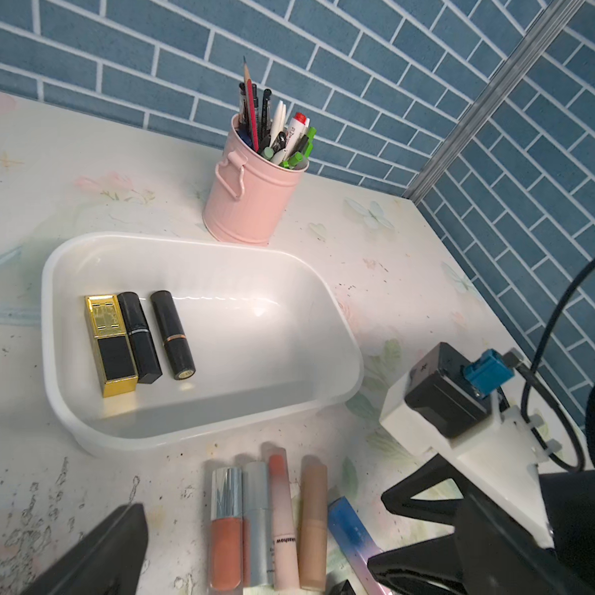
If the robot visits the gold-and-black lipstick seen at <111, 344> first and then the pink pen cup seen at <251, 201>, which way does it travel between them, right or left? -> Right
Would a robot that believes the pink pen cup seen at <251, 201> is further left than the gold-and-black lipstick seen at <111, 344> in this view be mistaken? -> Yes
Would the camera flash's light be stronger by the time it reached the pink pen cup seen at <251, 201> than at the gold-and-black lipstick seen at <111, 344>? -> No
